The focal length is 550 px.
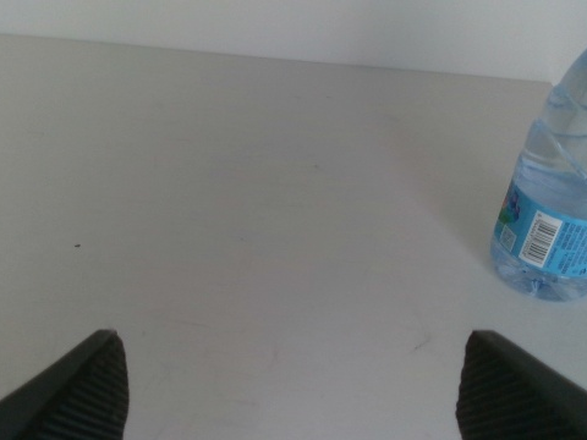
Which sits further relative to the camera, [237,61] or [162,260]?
[237,61]

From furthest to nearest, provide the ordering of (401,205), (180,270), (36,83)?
(36,83)
(401,205)
(180,270)

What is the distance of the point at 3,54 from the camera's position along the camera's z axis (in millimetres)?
578

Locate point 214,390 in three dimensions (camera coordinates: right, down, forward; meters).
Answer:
(-0.039, 0.085, 0.274)

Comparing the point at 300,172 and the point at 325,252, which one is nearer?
the point at 325,252

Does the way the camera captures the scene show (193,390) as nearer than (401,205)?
Yes

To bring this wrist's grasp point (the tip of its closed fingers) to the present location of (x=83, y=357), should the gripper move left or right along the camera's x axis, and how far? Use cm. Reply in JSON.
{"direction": "left", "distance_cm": 3.8}

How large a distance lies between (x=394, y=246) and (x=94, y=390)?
29.5 centimetres

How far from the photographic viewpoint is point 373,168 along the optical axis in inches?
17.66

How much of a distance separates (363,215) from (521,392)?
304mm

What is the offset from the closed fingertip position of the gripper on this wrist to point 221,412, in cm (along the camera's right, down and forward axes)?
(-3.5, 6.1, 14.6)

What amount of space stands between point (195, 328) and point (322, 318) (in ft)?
0.237

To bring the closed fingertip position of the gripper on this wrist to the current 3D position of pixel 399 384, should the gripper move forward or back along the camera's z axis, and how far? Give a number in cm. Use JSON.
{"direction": "forward", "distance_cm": 16.8}

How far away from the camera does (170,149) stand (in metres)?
0.451

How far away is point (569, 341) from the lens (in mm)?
317

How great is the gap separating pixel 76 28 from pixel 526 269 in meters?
0.532

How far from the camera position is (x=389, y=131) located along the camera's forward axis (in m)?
0.500

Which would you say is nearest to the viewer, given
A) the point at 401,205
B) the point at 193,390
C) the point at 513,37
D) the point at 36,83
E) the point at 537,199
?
the point at 193,390

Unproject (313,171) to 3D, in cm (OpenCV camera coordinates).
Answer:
(1.6, -3.8, 43.9)

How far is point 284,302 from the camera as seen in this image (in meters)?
0.325

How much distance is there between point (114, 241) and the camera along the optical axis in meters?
0.356

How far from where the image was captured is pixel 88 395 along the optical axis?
93 millimetres

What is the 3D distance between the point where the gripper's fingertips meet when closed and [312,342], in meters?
0.188

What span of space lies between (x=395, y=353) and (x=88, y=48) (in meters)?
0.493

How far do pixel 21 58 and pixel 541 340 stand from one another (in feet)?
1.810

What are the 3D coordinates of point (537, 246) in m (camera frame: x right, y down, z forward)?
(0.134, 0.014, 0.313)

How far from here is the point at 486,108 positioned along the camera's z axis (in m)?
0.548
